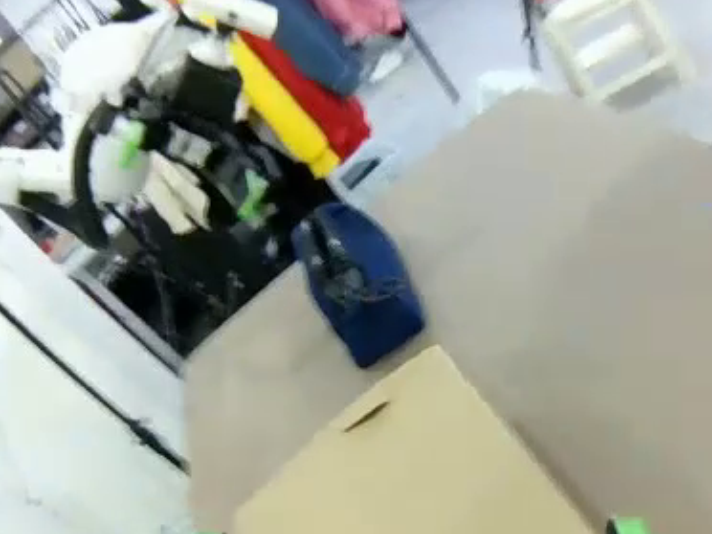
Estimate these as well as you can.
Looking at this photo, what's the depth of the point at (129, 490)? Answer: Maybe 1131mm.
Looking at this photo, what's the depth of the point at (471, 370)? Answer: Maybe 535mm.
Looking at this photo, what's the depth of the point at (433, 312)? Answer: Maybe 625mm.
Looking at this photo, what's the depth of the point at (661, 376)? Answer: Maybe 408mm.
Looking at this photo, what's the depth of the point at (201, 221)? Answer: Maybe 1911mm.
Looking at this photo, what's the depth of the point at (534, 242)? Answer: Maybe 606mm.
